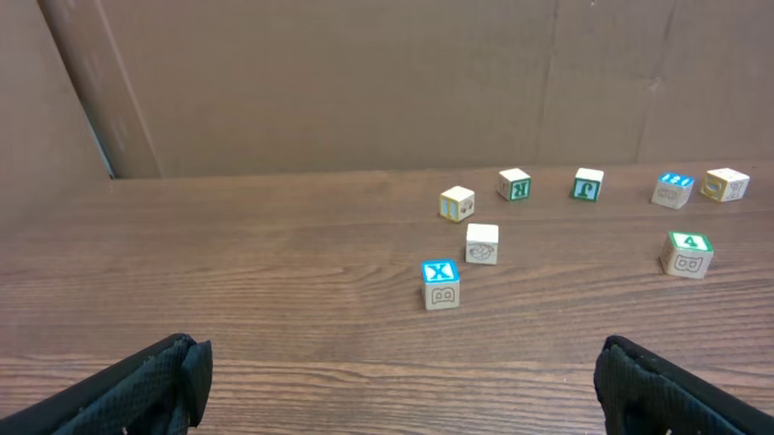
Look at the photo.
Input: What is the lateral distance, with direction, from the gripper tips to the wooden cube at (686, 254)?
Output: 27.0 centimeters right
Input: How much does the wrist need to advance for the fingertips to be even with the wooden cube at (686, 254)?
Output: 23.2 centimeters
